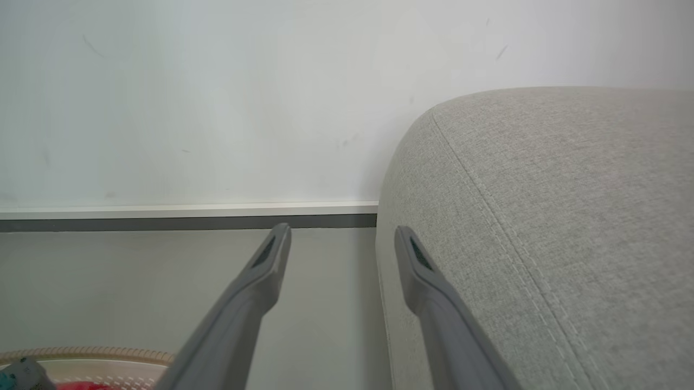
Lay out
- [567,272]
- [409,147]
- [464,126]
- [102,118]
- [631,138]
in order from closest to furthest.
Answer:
[567,272], [631,138], [464,126], [409,147], [102,118]

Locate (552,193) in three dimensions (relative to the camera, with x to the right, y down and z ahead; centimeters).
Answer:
(11.9, -1.3, 14.7)

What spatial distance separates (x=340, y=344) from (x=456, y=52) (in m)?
0.471

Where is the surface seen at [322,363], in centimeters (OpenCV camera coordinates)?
(-3.3, 22.1, 38.9)

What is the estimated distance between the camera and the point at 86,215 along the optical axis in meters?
0.554

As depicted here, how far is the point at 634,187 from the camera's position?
0.133m

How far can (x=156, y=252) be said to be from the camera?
531mm

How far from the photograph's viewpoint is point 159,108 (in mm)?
419

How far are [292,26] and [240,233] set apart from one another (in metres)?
0.406

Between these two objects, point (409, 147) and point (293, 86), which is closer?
point (409, 147)

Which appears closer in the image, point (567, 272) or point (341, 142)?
point (567, 272)

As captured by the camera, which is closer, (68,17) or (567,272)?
(567,272)

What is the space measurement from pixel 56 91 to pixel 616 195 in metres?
0.683

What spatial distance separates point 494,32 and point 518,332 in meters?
0.412

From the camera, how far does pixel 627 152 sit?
152 millimetres

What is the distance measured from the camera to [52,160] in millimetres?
474

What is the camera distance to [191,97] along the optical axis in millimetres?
408

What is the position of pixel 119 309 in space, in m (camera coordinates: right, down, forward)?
(-0.385, 0.161, 0.438)

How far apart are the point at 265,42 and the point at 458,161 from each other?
322 millimetres

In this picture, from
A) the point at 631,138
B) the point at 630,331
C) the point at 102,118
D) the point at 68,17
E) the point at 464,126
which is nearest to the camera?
the point at 630,331

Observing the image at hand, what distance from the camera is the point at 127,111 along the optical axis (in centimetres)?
42.0

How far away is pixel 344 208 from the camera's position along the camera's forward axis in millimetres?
558

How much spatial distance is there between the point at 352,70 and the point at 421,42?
0.103 meters
